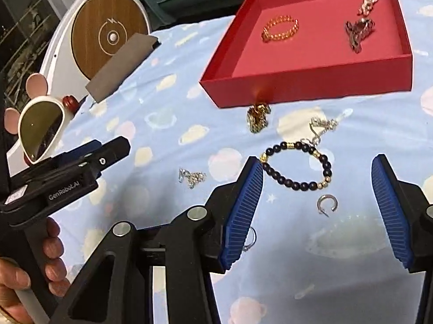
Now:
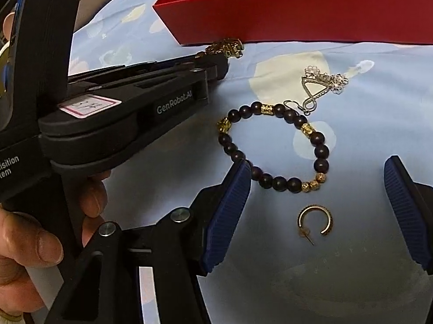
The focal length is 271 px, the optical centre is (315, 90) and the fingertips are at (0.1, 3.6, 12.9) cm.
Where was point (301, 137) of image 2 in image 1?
[313, 159]
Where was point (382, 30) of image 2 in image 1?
[357, 88]
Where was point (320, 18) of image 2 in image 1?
[317, 86]
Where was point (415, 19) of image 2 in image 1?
[376, 80]
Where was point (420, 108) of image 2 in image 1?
[383, 134]
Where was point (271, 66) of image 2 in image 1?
[289, 119]
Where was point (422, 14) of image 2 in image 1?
[379, 76]
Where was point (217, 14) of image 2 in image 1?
[247, 86]
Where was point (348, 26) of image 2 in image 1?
[335, 88]
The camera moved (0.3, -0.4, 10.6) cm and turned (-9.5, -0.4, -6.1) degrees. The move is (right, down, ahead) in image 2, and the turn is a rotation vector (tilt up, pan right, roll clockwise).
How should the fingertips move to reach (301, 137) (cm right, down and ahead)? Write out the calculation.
Match in image 1: (313, 159)
Lens distortion: too large to triangulate
Depth by eye ≈ 15.2 cm
Right of the camera = (x - centre x) × depth / focal length = (301 - 315) × 15.2 / 271 = -0.8 cm
Down from the camera = (y - centre y) × depth / focal length = (137 - 90) × 15.2 / 271 = 2.6 cm
Offset = (right, down, depth) - fingertips = (-0.8, 2.6, 15.2) - (0.1, 3.6, 12.9) = (-0.9, -1.0, 2.3) cm
Would closing now pinch that exact spot? no
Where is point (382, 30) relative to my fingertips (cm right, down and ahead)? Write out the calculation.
Match in image 1: (357, 88)
Lens distortion: too large to triangulate
Depth by eye ≈ 17.0 cm
Right of the camera ≈ 4.4 cm
Down from the camera ≈ -3.9 cm
Offset = (right, down, depth) - fingertips = (4.4, -3.9, 17.0) - (0.1, 3.6, 12.9) = (4.3, -7.5, 4.1) cm
Would closing now pinch that exact spot? no
